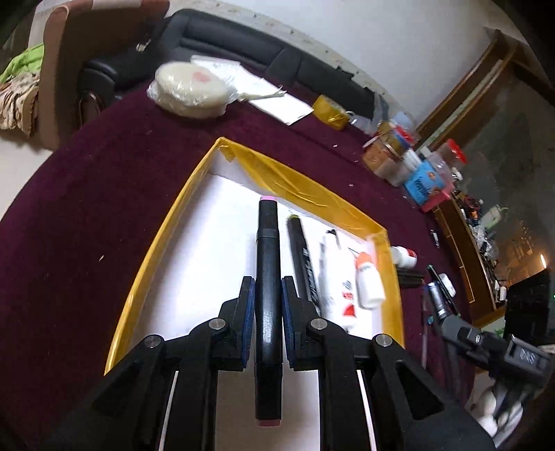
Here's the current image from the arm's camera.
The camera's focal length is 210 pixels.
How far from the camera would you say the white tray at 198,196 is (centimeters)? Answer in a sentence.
The z-distance from the camera to the white tray at 198,196 is 19 centimeters.
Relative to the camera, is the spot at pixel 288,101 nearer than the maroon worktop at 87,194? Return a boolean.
False
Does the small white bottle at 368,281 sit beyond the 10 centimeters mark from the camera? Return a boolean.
True
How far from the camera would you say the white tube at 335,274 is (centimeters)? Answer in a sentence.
The camera is separated from the white tube at 335,274 by 19 centimeters.
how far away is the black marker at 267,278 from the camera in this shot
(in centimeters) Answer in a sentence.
Measured from the camera, the black marker at 267,278 is 12 centimeters away.
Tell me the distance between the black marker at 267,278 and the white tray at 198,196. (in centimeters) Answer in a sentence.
The distance of the black marker at 267,278 from the white tray at 198,196 is about 11 centimeters.
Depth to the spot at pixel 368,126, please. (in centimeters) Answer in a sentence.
The spot at pixel 368,126 has a depth from the camera of 123 centimeters.
